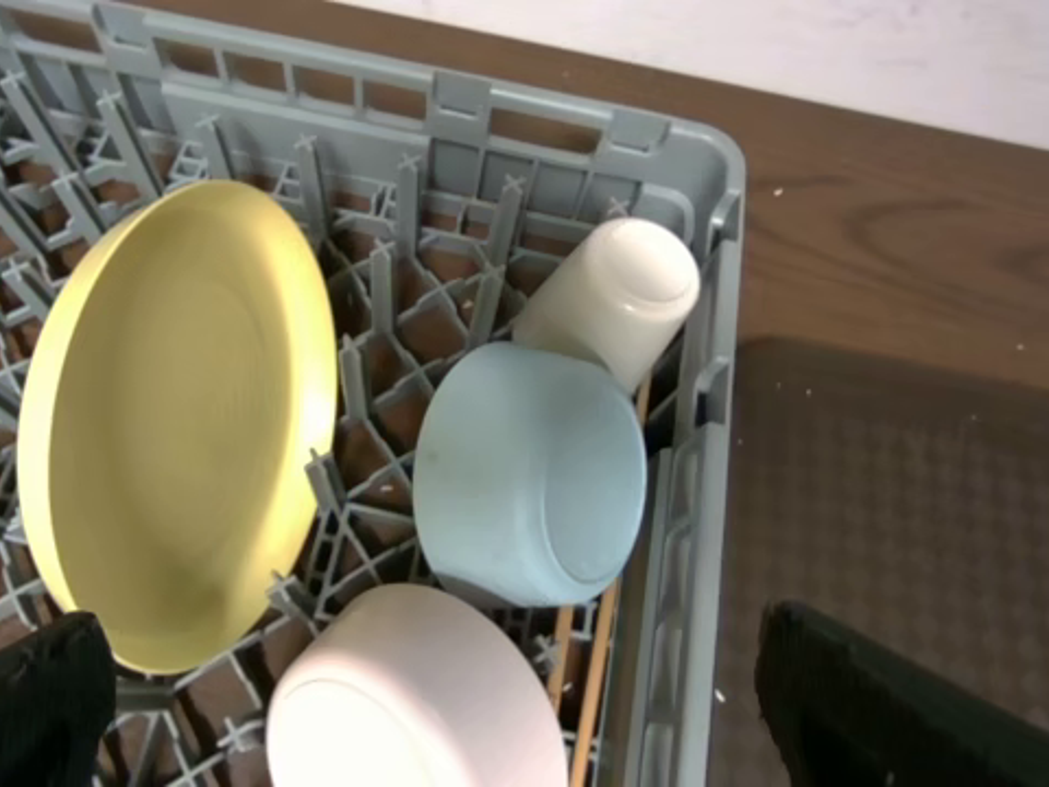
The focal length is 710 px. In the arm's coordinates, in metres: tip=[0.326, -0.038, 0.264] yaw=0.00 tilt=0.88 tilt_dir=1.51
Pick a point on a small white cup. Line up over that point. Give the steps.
Small white cup: at (409, 700)
Going straight down, the gripper lands at: (387, 683)
Offset right in the picture ≈ 0.007 m
Offset up in the picture ≈ -0.006 m
Picture right, in the arm's axes = (cos(yaw), sin(yaw)) = (cos(0.00), sin(0.00)) = (1.000, 0.000)
Picture up, in the arm's axes = (-sin(yaw), cos(yaw)) = (0.000, 1.000)
Move = offset right × picture right + offset up × picture up = 0.007 × (1.000, 0.000) + (-0.006) × (0.000, 1.000) = (0.007, -0.006) m
Target = tip + move = (0.326, -0.038) + (0.007, -0.006) = (0.333, -0.044) m
Length of the move = √(0.007² + (-0.006)²) = 0.009 m
Lined up already (within 0.02 m)? 0.009 < 0.02, so yes
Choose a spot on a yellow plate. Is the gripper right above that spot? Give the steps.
Yellow plate: at (175, 416)
Going straight down, the gripper lands at: (387, 683)
Offset right in the picture ≈ -0.085 m
Offset up in the picture ≈ 0.096 m
Picture right, in the arm's axes = (cos(yaw), sin(yaw)) = (cos(0.00), sin(0.00)) = (1.000, 0.000)
Picture up, in the arm's axes = (-sin(yaw), cos(yaw)) = (0.000, 1.000)
Move = offset right × picture right + offset up × picture up = -0.085 × (1.000, 0.000) + 0.096 × (0.000, 1.000) = (-0.085, 0.096) m
Target = tip + move = (0.326, -0.038) + (-0.085, 0.096) = (0.241, 0.058) m
Length of the move = √((-0.085)² + 0.096²) = 0.128 m
Lined up (within 0.02 m)? 0.128 ≥ 0.02, so no
